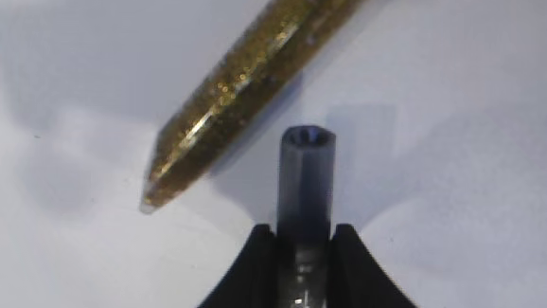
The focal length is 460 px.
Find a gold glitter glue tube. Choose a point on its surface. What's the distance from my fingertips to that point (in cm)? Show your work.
Where the fingertips would meet: at (300, 238), depth ≈ 12.1 cm
Gold glitter glue tube: at (275, 50), depth ≈ 9.0 cm
Forward = object depth − fingertip depth = 9.0 − 12.1 = -3.1 cm
Right of the fingertips ≈ -0.4 cm
Down from the fingertips ≈ -4.3 cm
Total distance = √(forward² + right² + down²) = √((-3.1)² + (-0.4)² + (-4.3)²) = 5.3 cm
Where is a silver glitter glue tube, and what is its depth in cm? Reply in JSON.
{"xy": [305, 215], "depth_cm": 10.3}
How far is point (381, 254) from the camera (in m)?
0.133
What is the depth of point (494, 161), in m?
0.118
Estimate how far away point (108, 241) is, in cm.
12.8
